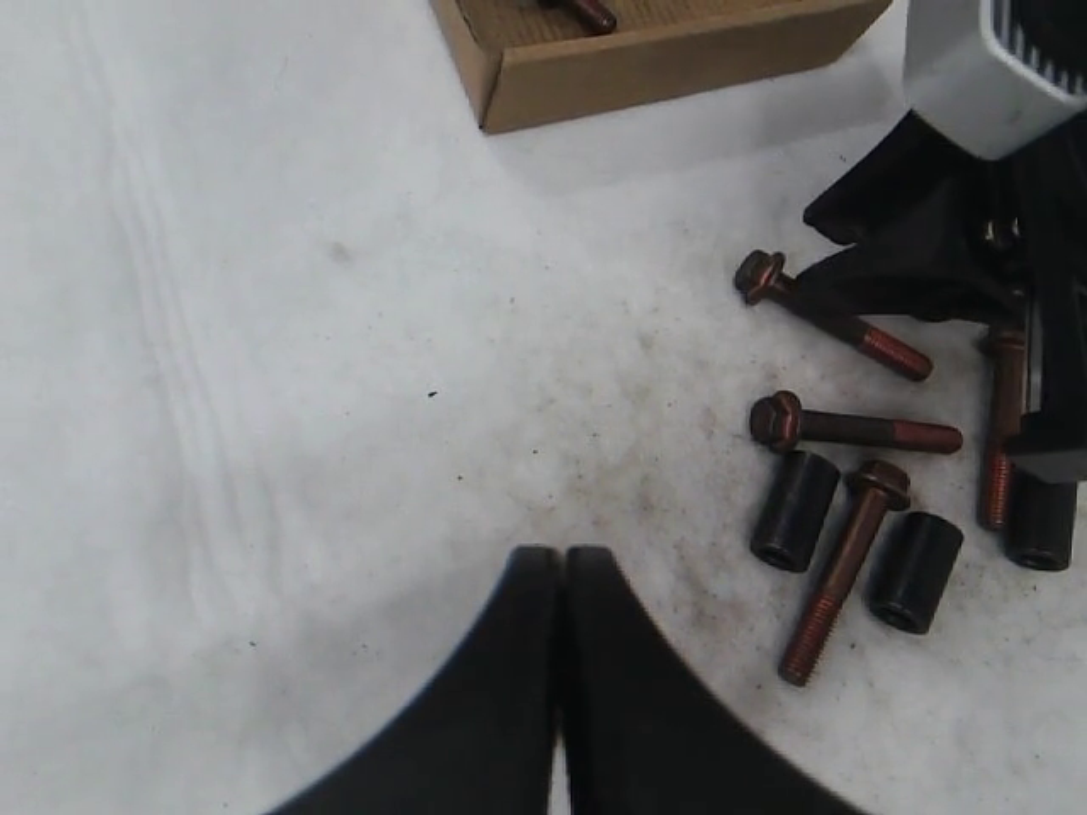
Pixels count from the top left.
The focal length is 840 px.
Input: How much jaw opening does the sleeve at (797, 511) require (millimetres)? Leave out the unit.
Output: 18
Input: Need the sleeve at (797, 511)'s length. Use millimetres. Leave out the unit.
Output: 36
